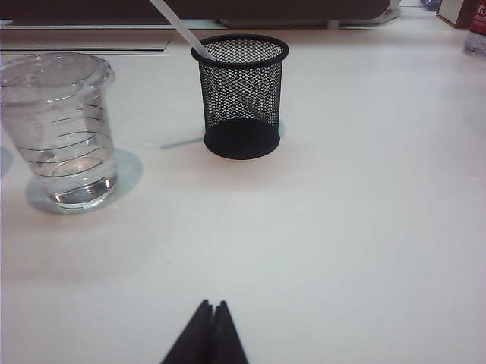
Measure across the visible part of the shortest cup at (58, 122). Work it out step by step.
True size ≈ 12.7 cm
Endpoints: (55, 53), (62, 211)
Size in pixels = √((62 - 55)² + (211 - 53)²) = 158 px
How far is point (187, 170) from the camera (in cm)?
34.1
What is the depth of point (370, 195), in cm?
31.2
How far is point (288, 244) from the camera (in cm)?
26.6
